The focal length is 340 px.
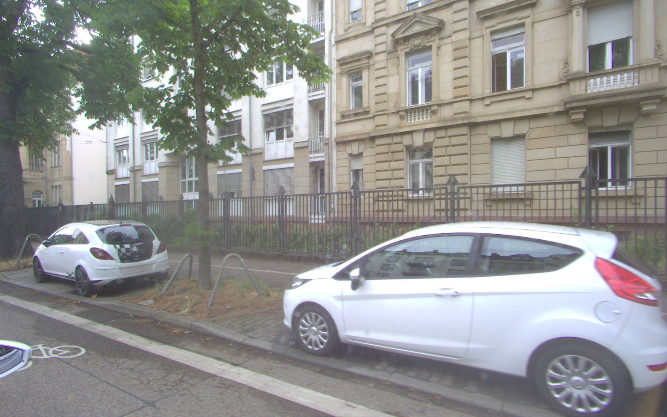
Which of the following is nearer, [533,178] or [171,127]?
[171,127]

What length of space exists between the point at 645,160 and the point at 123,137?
30574 millimetres

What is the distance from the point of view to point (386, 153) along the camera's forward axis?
14.8 meters

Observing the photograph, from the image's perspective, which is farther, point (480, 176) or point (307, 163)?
point (307, 163)

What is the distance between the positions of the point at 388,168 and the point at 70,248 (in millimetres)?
11270

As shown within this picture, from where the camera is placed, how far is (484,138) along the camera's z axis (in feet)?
42.4

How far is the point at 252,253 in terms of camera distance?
36.2ft

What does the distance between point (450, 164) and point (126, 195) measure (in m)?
24.4

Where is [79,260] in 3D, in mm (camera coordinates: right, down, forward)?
(-5236, 896, 7004)

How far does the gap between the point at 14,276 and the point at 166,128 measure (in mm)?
7181

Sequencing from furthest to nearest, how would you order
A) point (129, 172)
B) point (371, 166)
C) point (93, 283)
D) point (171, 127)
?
point (129, 172), point (371, 166), point (93, 283), point (171, 127)

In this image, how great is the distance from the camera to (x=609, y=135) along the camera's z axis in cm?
1128

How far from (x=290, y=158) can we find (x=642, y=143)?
45.5ft

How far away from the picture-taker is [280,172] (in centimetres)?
1825

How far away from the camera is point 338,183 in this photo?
53.6 feet

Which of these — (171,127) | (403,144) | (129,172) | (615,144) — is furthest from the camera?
(129,172)

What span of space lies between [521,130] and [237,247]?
10.8m

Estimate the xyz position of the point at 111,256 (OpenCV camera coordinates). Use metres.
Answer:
(-4.57, 0.82, 7.01)

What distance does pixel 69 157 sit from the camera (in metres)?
31.7

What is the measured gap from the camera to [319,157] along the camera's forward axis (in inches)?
666

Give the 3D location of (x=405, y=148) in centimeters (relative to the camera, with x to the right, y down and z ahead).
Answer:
(304, -268, 1446)

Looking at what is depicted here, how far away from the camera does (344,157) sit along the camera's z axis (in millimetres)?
16143

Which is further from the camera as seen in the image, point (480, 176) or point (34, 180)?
point (34, 180)
